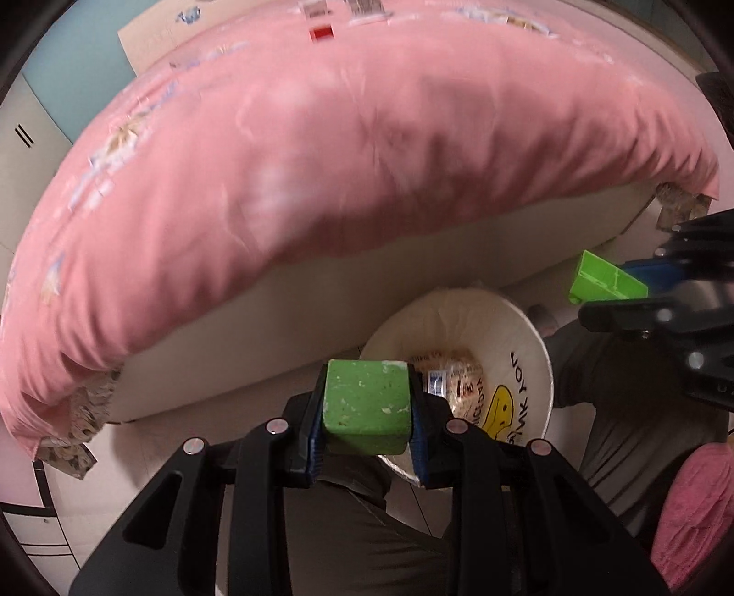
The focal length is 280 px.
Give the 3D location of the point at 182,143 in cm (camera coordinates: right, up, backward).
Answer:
(-10.5, 9.0, -11.1)

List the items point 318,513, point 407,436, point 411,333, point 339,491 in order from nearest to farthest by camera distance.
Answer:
point 407,436, point 318,513, point 339,491, point 411,333

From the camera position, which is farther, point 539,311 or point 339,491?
point 539,311

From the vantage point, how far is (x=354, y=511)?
185 millimetres

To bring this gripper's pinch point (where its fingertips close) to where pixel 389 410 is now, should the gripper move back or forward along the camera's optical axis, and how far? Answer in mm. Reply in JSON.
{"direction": "back", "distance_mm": 42}

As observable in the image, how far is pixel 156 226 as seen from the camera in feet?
0.360

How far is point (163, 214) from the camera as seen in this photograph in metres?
0.109

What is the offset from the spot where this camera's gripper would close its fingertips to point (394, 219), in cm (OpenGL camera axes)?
(1.3, 7.9, -1.2)

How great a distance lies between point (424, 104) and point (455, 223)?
0.082 m

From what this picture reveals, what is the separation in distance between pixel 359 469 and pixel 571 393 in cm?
32.3

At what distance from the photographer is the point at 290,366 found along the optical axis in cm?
56.9

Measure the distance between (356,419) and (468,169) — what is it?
0.134 metres

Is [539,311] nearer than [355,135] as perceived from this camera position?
No

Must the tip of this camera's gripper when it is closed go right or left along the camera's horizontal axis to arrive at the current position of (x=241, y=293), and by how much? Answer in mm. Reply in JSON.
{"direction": "left", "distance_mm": 70}

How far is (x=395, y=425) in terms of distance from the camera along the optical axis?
0.278 feet

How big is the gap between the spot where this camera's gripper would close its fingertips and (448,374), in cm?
47.7

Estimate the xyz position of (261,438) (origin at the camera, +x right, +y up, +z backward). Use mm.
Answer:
(-31, -38, -70)

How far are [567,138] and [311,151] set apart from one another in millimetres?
162

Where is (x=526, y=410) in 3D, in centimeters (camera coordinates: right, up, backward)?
(22.0, -14.9, -33.3)

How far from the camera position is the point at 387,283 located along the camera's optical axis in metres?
0.386

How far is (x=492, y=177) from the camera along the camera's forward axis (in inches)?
5.58

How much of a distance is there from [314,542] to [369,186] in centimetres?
22.4

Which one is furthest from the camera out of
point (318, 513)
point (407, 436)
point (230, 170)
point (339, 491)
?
point (339, 491)

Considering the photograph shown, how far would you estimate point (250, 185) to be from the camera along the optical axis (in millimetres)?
110

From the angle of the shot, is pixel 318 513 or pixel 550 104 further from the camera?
pixel 318 513

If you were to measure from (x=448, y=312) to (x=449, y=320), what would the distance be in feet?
0.113

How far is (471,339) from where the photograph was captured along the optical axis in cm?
47.4
